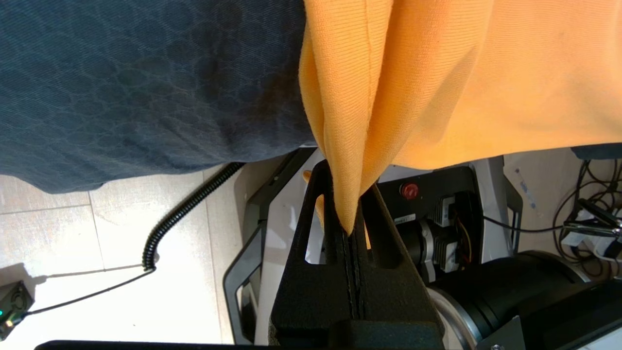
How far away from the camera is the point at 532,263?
0.346 metres

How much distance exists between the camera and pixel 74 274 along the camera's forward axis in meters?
0.601

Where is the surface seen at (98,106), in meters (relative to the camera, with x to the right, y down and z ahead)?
(-0.060, -0.020, 0.089)

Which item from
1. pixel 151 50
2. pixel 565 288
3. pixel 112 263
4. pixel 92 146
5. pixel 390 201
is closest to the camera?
pixel 151 50

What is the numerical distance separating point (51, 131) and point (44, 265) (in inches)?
25.99

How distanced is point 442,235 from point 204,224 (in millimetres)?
472

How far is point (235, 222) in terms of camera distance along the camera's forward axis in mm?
681

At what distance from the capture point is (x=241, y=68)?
0.092 meters

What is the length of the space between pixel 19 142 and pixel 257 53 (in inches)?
2.99

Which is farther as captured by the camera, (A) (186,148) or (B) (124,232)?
(B) (124,232)

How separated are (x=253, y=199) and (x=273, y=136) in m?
0.388

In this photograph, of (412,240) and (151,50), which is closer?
(151,50)

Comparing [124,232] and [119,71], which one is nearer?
[119,71]

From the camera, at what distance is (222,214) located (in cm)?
66.6

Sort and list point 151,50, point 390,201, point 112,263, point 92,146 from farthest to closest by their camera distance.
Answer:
1. point 112,263
2. point 390,201
3. point 92,146
4. point 151,50

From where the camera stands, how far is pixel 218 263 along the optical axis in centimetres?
69.5

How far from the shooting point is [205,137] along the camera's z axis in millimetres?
117

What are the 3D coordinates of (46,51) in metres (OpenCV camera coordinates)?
(-0.061, -0.030, 0.074)

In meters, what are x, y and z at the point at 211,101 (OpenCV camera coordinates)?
(-0.031, -0.024, 0.099)

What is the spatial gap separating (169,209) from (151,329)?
0.915 feet

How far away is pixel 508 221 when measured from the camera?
1.961 feet

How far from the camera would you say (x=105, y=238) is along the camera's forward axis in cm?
60.5
